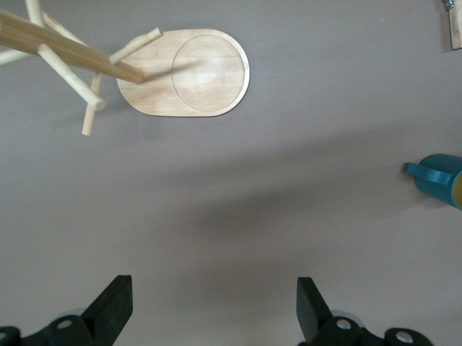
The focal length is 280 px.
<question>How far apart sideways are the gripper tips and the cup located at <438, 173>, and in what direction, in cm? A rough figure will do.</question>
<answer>33 centimetres to the right.</answer>
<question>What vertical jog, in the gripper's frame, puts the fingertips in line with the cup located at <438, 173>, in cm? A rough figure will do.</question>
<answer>4 centimetres up.</answer>
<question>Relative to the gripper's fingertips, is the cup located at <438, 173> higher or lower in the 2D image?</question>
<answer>Higher.</answer>
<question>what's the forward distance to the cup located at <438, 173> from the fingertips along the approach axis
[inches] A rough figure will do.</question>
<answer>Around 11 inches.</answer>
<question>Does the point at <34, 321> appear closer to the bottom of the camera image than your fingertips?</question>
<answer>Yes.</answer>
